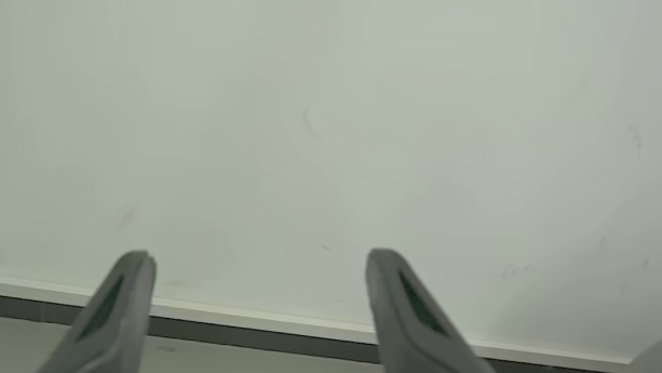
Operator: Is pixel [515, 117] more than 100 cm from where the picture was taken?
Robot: no
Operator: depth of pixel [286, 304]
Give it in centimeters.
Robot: 77.0 cm
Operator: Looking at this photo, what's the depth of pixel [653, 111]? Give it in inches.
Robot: 28.7 in
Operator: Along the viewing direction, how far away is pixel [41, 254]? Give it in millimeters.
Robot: 665 mm
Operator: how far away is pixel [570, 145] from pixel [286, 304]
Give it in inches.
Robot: 17.1 in
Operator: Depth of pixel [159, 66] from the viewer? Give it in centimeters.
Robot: 59.1 cm
